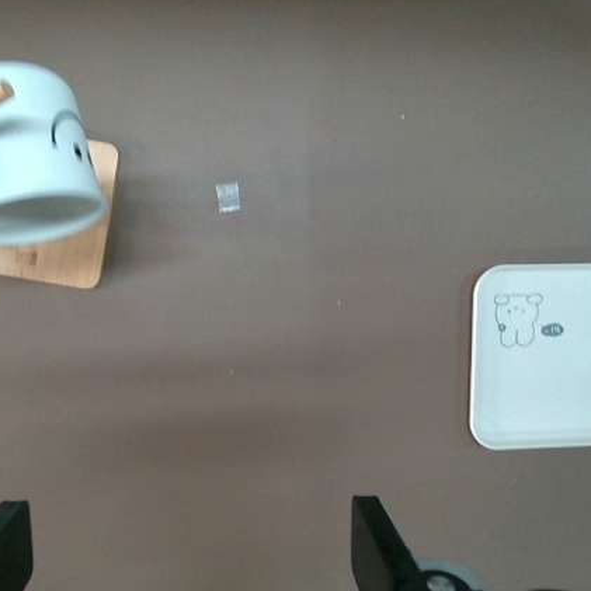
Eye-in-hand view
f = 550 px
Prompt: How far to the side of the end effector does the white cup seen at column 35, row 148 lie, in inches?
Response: Left: 4.0 inches.

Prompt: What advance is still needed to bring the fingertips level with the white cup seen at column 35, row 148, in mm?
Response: 160 millimeters.

